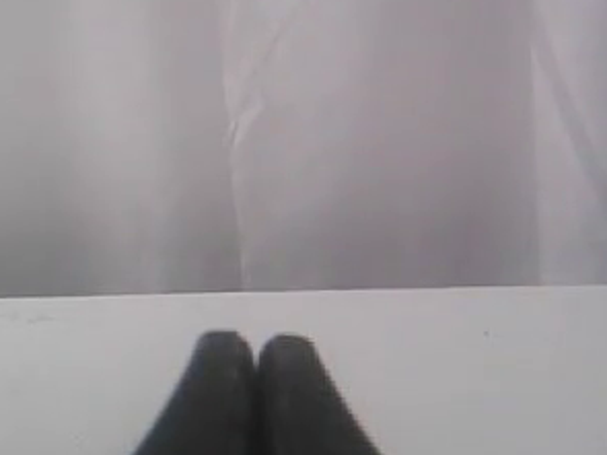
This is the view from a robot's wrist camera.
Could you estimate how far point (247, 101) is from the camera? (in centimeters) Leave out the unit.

78.8

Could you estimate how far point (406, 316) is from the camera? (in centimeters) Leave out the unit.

73.3

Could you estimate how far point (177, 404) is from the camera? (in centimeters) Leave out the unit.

9.8

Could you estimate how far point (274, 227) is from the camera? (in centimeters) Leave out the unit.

83.0

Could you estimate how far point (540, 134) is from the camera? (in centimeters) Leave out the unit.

80.1

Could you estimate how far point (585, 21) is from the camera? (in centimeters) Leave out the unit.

76.1

